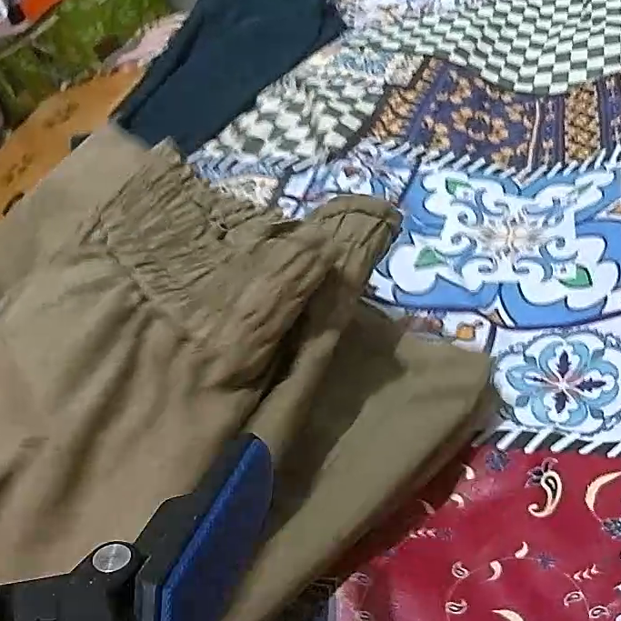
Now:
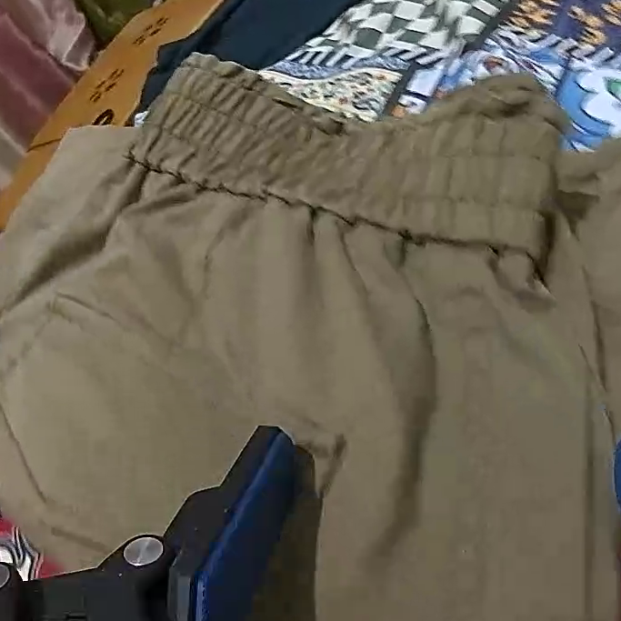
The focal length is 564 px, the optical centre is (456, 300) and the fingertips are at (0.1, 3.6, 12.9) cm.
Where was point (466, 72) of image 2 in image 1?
[330, 178]
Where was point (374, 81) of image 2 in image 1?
[257, 188]
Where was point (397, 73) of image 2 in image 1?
[275, 179]
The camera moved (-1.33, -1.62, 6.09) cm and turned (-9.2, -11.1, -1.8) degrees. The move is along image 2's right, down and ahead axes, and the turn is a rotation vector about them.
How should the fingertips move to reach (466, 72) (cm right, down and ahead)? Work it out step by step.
Same point in image 1: (330, 178)
Lens distortion: too large to triangulate
Estimated depth ≈ 25.8 cm
Right of the camera ≈ 0.5 cm
Down from the camera ≈ -11.1 cm
Offset = (right, down, depth) - fingertips = (0.5, -11.1, 25.8) - (0.1, 3.6, 12.9) = (0.4, -14.7, 12.9) cm
Between the fingers? no
